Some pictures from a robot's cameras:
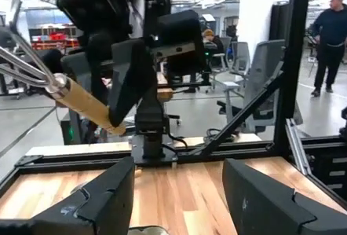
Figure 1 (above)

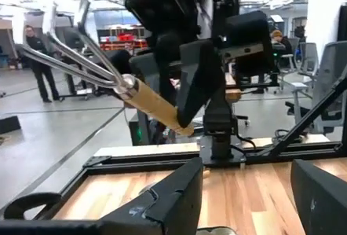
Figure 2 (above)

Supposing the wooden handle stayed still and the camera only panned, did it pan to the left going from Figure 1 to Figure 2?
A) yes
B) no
A) yes
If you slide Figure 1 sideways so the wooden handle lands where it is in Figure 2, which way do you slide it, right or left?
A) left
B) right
B) right
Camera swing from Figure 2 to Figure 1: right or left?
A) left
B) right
B) right
